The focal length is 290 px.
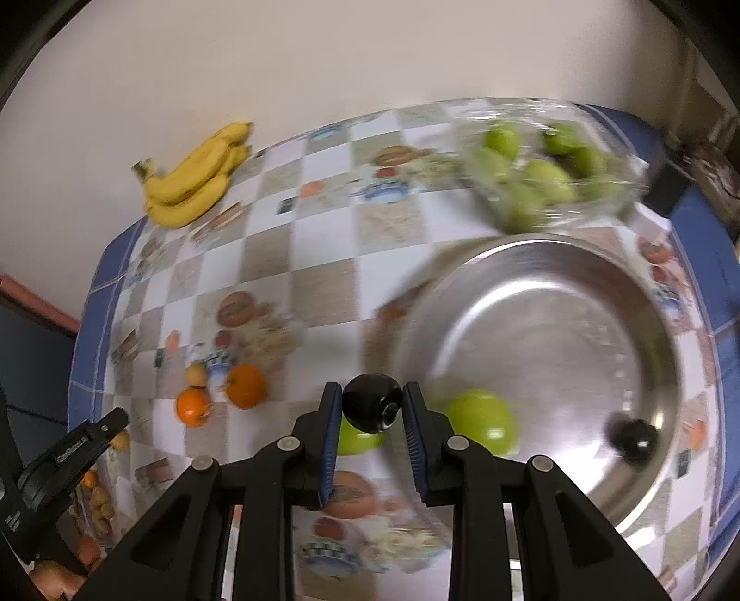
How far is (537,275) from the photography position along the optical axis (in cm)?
19.5

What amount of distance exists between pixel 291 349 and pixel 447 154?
0.263m

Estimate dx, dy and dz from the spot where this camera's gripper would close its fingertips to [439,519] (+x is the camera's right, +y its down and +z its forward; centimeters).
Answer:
(4.2, 8.6, 0.7)

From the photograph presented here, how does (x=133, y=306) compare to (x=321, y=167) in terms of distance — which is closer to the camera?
(x=321, y=167)

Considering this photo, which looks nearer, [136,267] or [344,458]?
[344,458]

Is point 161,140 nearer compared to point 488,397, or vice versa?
point 488,397

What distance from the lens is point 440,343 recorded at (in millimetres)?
198

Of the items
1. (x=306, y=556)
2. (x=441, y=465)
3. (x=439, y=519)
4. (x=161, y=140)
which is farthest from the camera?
(x=161, y=140)

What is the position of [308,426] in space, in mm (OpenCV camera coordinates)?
(-20, 35, 87)

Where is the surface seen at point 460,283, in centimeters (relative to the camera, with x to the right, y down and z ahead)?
(6.4, -2.4, 19.1)

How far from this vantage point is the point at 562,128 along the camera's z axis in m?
0.202

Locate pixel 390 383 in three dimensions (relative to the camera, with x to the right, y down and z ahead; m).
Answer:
(0.009, 0.029, 0.122)

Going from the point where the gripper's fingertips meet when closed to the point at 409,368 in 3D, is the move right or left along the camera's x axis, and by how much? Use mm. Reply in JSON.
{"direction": "right", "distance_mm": 25}

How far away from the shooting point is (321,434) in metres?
0.081

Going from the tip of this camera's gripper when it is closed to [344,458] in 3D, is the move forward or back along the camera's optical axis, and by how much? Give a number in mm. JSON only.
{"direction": "forward", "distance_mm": 67}

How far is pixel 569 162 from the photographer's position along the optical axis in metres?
0.226

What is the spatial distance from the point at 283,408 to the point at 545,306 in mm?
228

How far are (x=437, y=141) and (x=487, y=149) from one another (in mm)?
92

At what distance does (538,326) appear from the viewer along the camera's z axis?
0.621 ft

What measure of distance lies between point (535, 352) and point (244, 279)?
0.283 meters

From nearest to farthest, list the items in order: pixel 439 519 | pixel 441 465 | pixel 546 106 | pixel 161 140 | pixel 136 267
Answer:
pixel 441 465 → pixel 439 519 → pixel 546 106 → pixel 161 140 → pixel 136 267

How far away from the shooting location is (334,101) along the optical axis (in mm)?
321

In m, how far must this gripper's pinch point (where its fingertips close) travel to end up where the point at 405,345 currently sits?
0.058

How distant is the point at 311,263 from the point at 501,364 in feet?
0.617

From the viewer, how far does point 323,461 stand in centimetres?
7.2

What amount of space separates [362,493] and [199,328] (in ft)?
0.787

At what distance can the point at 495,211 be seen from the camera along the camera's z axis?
0.233m
